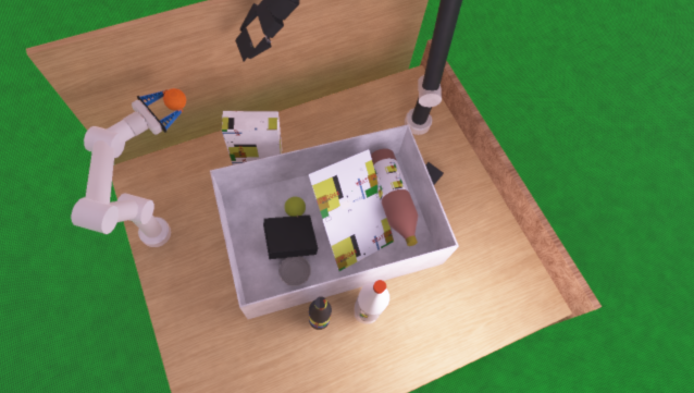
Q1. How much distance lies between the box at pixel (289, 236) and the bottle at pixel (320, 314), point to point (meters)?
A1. 0.28

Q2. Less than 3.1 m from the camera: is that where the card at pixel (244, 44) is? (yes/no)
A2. yes

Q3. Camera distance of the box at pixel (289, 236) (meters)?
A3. 1.39

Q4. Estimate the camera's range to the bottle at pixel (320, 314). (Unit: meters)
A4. 1.20

